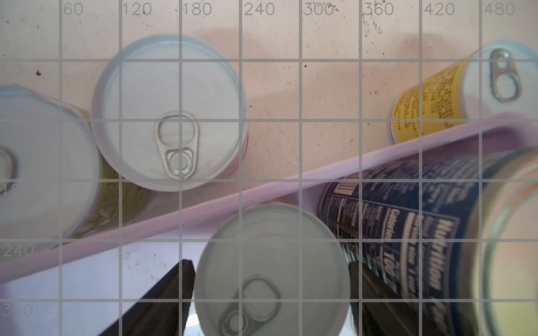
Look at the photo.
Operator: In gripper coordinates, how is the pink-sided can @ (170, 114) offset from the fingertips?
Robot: Left by 50 millimetres, up by 67 millimetres and forward by 34 millimetres
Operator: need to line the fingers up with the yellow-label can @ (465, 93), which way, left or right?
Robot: Right
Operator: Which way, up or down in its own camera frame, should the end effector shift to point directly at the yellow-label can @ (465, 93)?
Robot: Up
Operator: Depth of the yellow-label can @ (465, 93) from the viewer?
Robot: 117 millimetres
